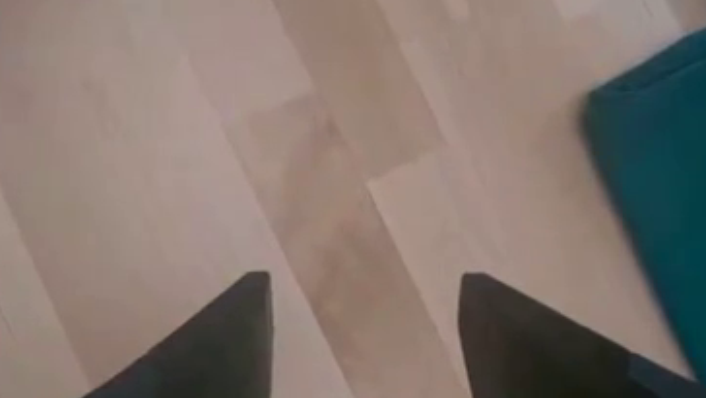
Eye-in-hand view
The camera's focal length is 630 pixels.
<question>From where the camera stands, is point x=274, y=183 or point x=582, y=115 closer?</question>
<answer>point x=274, y=183</answer>
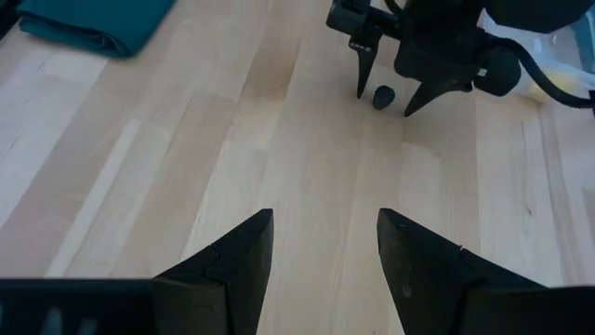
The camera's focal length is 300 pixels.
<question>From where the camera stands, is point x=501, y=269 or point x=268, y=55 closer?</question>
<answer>point x=501, y=269</answer>
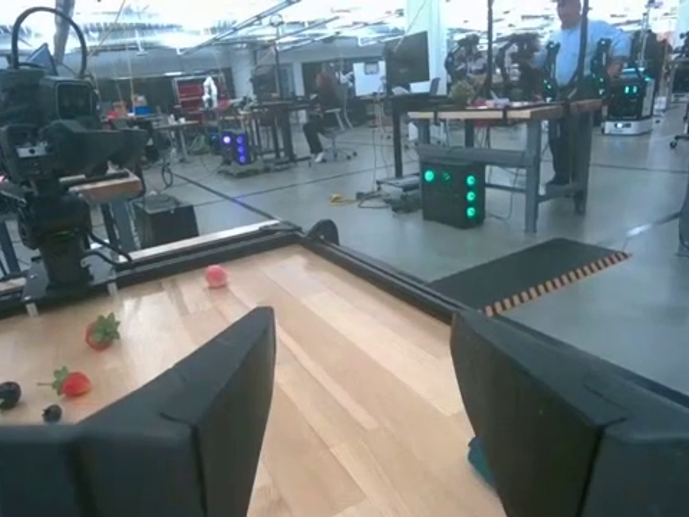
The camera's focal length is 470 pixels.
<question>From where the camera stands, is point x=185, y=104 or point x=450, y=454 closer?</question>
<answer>point x=450, y=454</answer>
